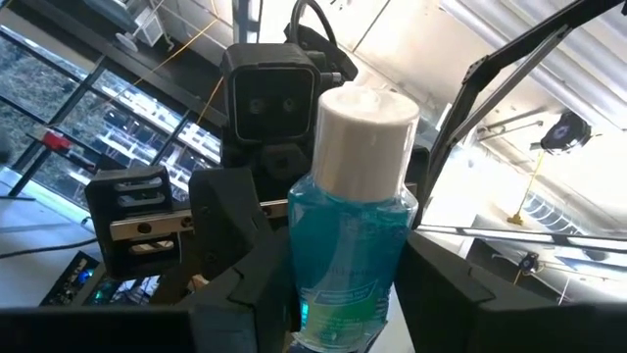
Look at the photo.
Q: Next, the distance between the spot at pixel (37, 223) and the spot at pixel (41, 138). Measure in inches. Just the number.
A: 45.8
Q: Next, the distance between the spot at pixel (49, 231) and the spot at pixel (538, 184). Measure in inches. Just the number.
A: 203.4
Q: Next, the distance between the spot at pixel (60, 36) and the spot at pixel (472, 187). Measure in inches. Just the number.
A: 222.0
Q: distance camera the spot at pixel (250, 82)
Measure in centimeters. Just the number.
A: 16.0
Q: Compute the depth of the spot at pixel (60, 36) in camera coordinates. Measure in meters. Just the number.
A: 4.231
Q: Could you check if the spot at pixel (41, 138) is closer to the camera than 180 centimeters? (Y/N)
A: N.
